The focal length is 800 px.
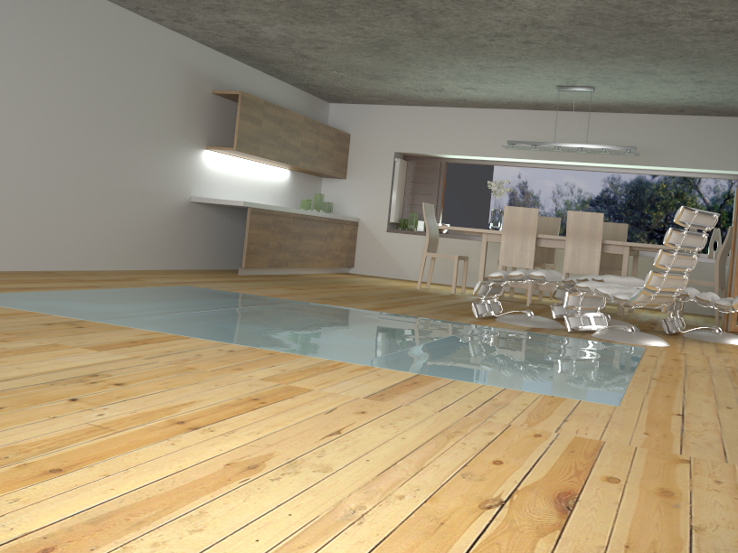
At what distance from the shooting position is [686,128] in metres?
9.88

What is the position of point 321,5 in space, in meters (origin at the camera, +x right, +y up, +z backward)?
(-0.40, 2.27, -6.60)

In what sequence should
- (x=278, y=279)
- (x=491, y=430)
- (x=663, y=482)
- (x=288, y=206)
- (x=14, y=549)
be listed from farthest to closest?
(x=288, y=206), (x=278, y=279), (x=491, y=430), (x=663, y=482), (x=14, y=549)

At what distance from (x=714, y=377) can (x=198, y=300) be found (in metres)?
3.33

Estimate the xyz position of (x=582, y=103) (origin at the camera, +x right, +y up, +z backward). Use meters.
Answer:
(2.64, 2.14, -9.77)

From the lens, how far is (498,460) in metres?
2.19

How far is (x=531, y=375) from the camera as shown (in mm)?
3717

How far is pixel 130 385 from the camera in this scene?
2.67 meters

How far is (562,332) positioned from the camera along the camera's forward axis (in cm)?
592

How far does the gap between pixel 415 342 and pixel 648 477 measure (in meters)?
2.36

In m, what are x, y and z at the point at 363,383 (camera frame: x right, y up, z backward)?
(-0.02, -0.41, -3.11)

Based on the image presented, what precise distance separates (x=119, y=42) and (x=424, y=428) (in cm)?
605

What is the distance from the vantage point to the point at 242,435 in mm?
2183

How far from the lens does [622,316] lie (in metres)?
8.13

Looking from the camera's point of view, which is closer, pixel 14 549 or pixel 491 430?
pixel 14 549

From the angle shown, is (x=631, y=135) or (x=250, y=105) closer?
(x=250, y=105)

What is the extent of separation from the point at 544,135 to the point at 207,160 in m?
4.47

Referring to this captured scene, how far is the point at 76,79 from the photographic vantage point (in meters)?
6.87

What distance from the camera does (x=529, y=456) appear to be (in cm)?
226

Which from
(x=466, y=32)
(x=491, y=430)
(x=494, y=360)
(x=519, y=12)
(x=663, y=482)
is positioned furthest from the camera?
(x=466, y=32)

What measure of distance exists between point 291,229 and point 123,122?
265 cm

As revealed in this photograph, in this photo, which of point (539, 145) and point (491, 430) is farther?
point (539, 145)

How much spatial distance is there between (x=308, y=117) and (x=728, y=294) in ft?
20.1
